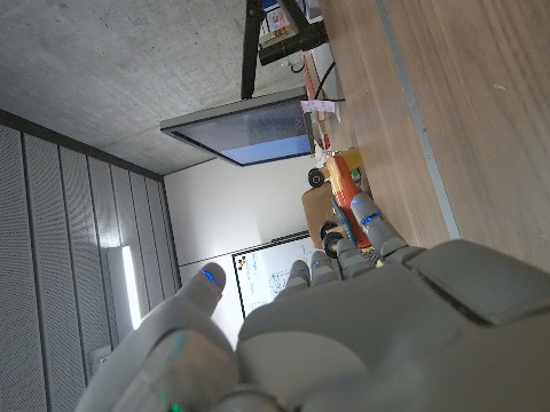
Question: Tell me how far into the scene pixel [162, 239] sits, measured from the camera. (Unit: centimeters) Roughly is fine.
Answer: 234 centimeters

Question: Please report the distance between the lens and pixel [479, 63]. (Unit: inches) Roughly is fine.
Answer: 7 inches

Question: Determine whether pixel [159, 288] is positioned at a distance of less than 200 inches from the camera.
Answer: yes

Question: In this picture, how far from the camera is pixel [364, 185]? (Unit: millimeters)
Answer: 731 millimeters

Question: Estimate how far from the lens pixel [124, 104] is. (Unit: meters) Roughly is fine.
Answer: 1.51 meters

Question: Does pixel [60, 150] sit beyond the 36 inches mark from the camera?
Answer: yes

